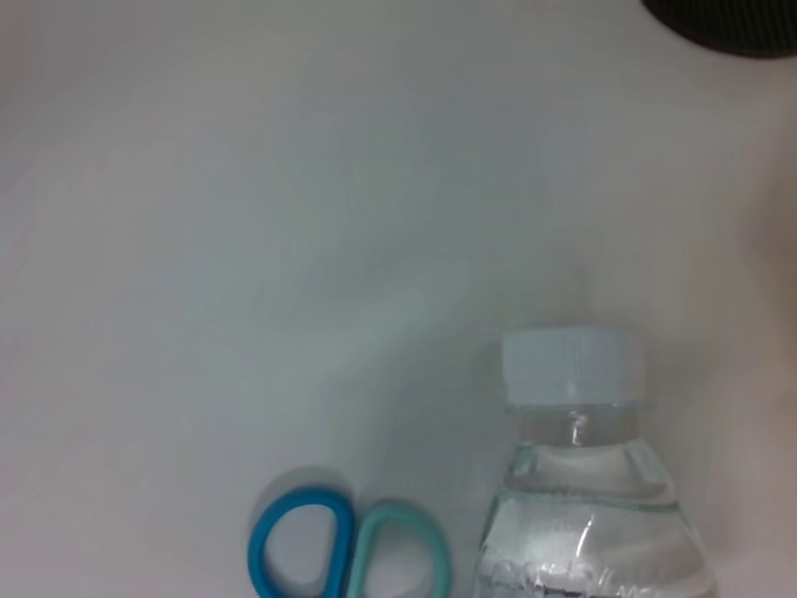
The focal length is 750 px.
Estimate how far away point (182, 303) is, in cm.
20.8
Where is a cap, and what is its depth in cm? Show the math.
Position in the image: (568, 364)
Endpoints: (503, 367), (643, 364)
Size in pixels = √((643 − 503)² + (367 − 364)²) = 140 px
True size ≈ 3.7 cm
Depth = focal length × true size ÷ size in pixels = 750 × 3.7 ÷ 140 = 19.8 cm
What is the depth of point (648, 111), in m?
0.205
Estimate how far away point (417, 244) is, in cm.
20.6
